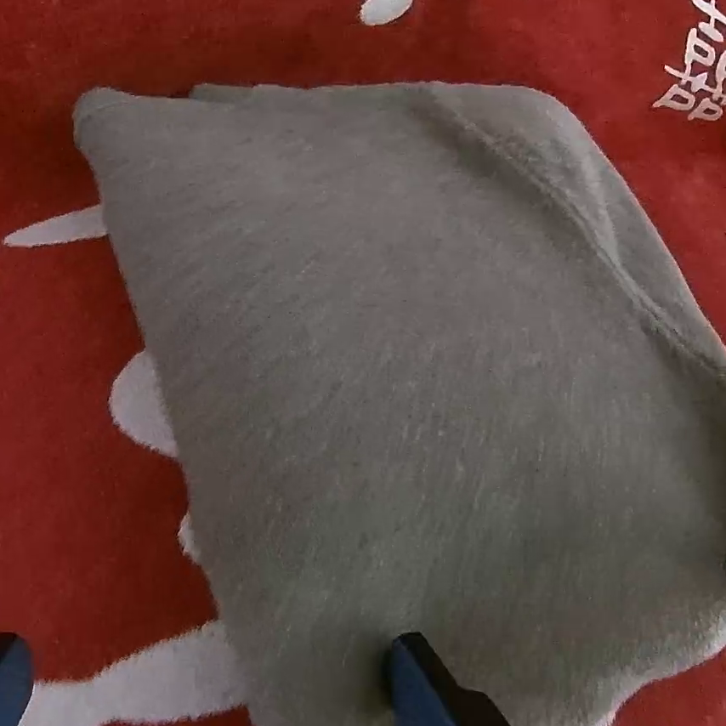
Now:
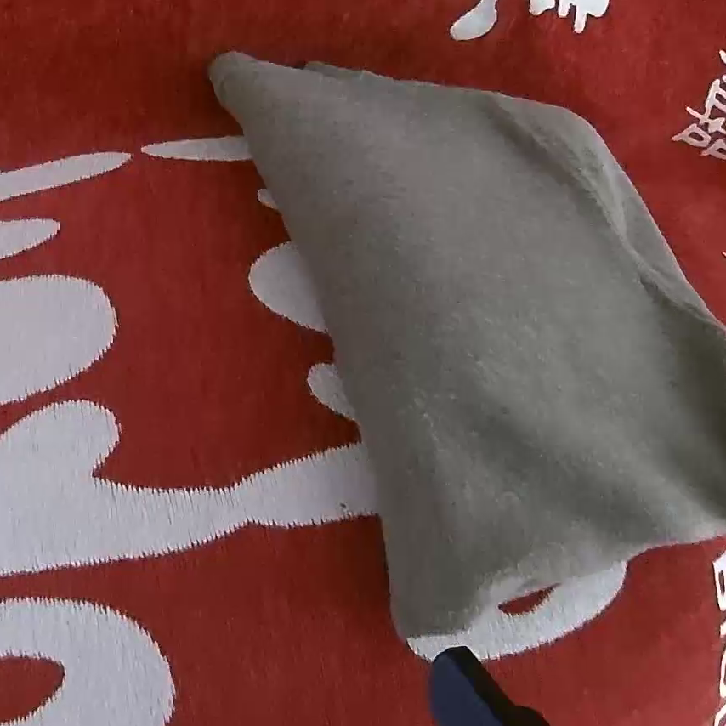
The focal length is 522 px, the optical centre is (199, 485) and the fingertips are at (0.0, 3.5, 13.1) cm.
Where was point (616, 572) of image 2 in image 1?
[600, 723]
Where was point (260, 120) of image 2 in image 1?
[107, 183]
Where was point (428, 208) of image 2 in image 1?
[307, 289]
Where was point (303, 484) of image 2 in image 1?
[173, 670]
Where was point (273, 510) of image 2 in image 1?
[140, 704]
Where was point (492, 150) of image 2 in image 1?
[424, 168]
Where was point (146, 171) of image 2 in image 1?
[4, 269]
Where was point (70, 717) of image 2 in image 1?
out of view
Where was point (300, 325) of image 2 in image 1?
[167, 457]
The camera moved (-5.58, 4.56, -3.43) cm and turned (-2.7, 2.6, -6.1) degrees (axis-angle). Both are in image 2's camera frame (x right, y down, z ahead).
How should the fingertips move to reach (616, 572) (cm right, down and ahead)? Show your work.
Match in image 1: (600, 723)
Lens distortion: too large to triangulate
Depth ≈ 17.4 cm
Right of the camera ≈ 18.5 cm
Down from the camera ≈ 3.9 cm
Offset = (right, down, depth) - fingertips = (18.5, 3.9, 17.4) - (0.0, 3.5, 13.1) = (18.5, 0.4, 4.3) cm
Is that point where the fingertips would close? no
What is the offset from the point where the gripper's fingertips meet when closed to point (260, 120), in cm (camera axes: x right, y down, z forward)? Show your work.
Match in image 1: (107, 183)
Lens distortion: too large to triangulate
Depth ≈ 20.4 cm
Right of the camera ≈ 2.9 cm
Down from the camera ≈ -17.5 cm
Offset = (right, down, depth) - fingertips = (2.9, -17.5, 20.4) - (0.0, 3.5, 13.1) = (2.9, -21.0, 7.3) cm
Is that point where the fingertips would close? no
